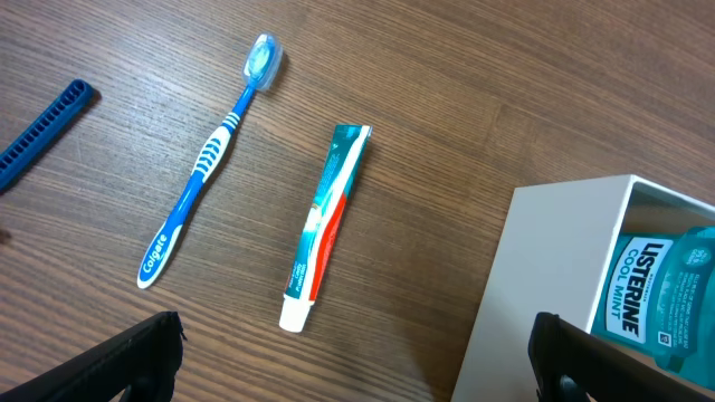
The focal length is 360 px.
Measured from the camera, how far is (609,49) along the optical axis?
0.998ft

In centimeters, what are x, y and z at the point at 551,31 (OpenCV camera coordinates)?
(15.8, -14.0, 29.5)

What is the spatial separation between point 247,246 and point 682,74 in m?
0.394

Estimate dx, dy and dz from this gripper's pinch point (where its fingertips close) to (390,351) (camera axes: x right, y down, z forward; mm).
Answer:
(24, 74, 166)

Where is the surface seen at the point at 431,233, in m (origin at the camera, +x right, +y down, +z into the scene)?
(0.054, 0.024, 0.270)

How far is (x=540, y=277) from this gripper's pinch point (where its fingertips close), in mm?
167

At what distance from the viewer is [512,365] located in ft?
0.711

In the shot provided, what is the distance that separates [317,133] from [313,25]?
0.079 meters

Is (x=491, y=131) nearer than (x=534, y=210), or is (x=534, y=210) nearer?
(x=534, y=210)

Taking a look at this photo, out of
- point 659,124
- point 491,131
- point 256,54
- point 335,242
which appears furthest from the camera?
point 659,124

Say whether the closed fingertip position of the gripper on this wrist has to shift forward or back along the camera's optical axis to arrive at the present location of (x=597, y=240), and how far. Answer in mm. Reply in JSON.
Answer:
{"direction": "forward", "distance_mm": 92}

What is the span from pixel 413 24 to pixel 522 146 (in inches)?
5.01

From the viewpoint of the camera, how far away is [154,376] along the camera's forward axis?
84 mm

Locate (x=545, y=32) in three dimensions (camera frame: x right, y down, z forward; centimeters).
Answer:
(15.3, -13.9, 29.4)

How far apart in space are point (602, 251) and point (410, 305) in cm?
13.0

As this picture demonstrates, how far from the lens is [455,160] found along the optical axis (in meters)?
0.276

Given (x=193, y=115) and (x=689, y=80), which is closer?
(x=193, y=115)

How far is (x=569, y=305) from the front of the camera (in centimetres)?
19.0

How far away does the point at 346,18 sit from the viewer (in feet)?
0.873

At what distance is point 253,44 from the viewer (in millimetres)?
253

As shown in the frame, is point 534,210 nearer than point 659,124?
Yes

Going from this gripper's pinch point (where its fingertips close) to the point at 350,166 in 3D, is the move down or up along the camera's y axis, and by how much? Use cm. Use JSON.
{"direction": "up", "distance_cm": 5.7}

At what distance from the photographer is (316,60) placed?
26.1 cm

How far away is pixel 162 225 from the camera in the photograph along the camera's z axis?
9.41 inches

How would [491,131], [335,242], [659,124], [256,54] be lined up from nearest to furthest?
[256,54], [335,242], [491,131], [659,124]

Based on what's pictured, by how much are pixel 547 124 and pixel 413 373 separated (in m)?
0.221

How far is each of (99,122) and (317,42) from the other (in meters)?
0.156
